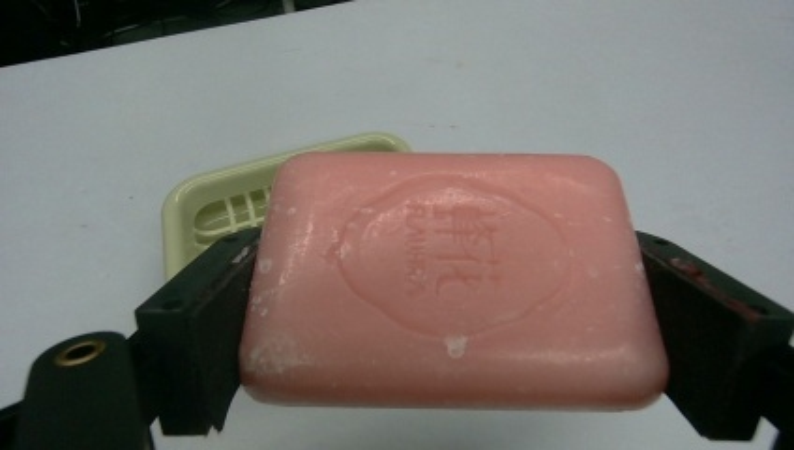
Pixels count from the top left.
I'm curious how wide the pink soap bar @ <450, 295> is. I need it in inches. About 1.9 in.
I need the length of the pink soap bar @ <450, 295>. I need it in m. About 0.072 m.
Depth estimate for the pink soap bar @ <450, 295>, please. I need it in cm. About 7.2 cm.
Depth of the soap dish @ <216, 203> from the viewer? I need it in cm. About 20.0 cm.
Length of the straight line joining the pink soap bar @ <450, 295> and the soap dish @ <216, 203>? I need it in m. About 0.164 m.
